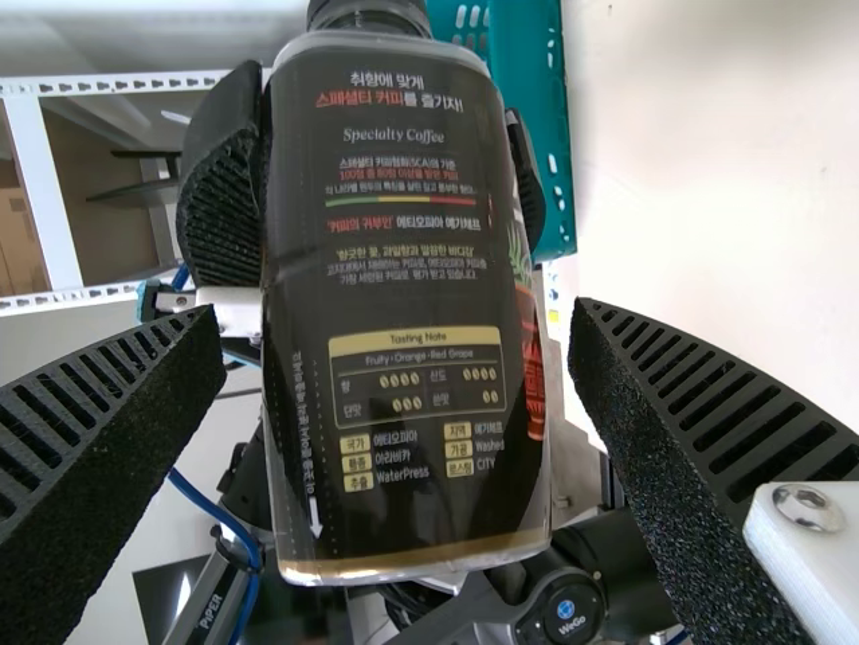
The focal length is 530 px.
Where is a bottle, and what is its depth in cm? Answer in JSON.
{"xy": [407, 450], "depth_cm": 9.6}
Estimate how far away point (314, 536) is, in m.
0.096
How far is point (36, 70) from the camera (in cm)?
112.2
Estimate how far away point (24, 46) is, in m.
1.008
